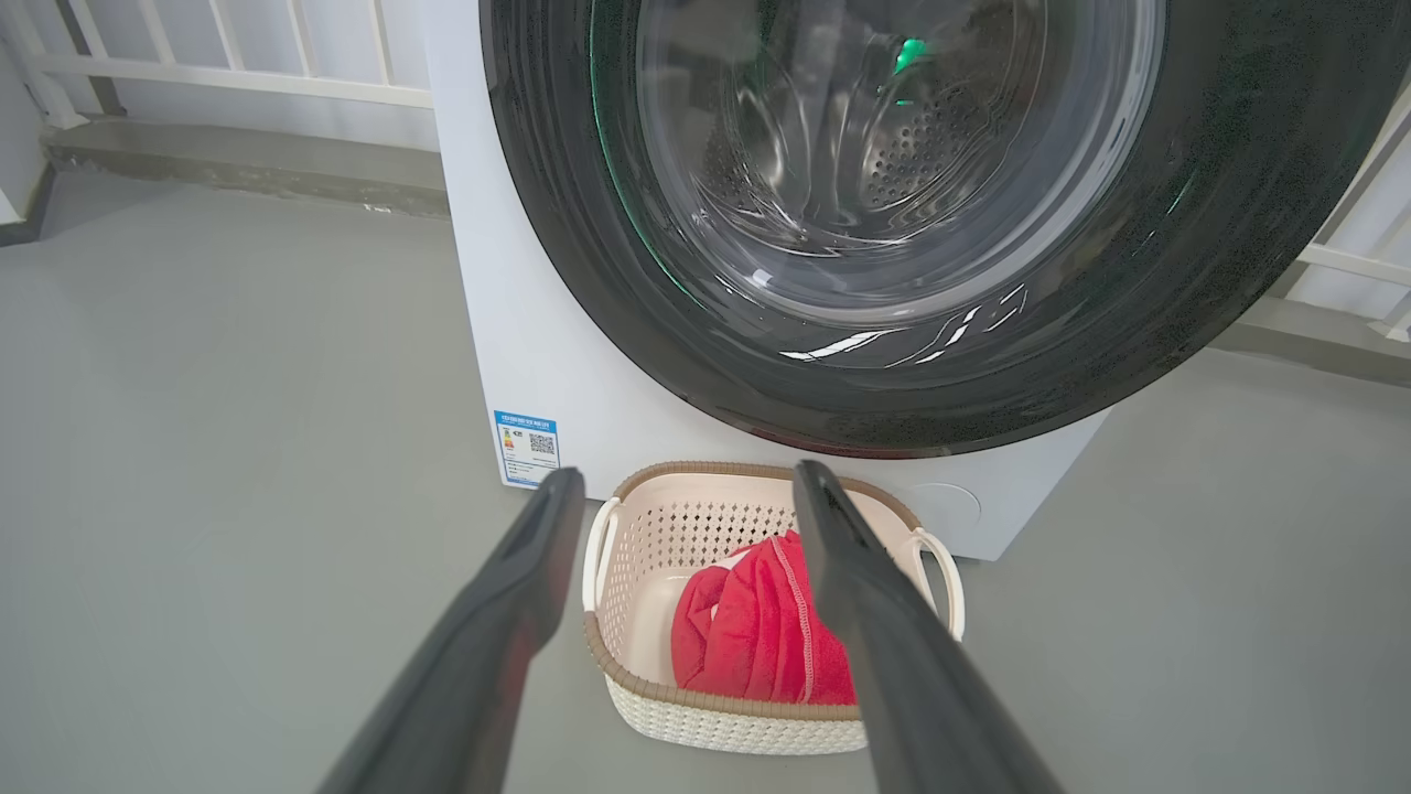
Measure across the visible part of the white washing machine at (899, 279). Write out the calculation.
Actual size ≈ 53.1 cm
Opposite edges: (464, 279), (1273, 279)
Size in the image = 1273 - 464 = 809 px
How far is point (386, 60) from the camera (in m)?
1.037
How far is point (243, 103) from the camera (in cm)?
116.5
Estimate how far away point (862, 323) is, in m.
0.417
